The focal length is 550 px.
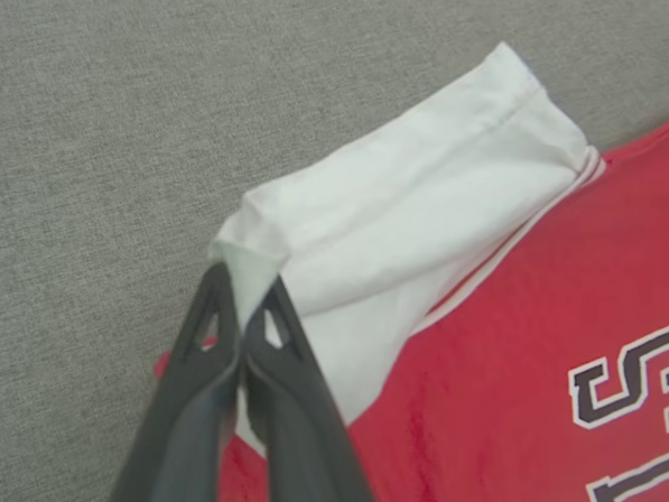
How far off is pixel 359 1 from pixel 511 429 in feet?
0.674

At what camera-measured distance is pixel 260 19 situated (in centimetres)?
25.4

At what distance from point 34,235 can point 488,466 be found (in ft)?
0.588

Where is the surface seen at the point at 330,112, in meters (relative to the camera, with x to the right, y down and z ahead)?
(-0.002, -0.060, 0.241)

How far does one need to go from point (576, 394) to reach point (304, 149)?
14.0 cm

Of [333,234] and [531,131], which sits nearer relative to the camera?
[333,234]

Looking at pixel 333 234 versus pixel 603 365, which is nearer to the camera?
pixel 333 234

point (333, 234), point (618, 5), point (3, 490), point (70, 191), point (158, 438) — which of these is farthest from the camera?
point (618, 5)

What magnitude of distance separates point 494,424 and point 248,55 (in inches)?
7.06

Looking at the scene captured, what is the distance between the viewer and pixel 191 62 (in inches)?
9.10

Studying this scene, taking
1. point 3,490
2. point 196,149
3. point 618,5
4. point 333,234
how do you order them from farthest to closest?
1. point 618,5
2. point 196,149
3. point 3,490
4. point 333,234

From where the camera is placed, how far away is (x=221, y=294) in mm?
92

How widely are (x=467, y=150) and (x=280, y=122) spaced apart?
0.340ft

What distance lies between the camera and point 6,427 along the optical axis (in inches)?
6.14

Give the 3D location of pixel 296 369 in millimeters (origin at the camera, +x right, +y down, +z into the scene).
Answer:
(-6, 17, 80)

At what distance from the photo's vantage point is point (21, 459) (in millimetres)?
155

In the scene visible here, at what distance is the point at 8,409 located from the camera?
15.8 cm

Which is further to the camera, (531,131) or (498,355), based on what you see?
(498,355)

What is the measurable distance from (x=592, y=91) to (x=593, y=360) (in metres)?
0.138

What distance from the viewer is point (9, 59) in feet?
0.676

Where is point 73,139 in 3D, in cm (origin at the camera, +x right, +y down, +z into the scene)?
(-10.2, -4.4, 19.9)

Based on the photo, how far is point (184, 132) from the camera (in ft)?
0.706

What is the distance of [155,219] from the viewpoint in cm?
19.7
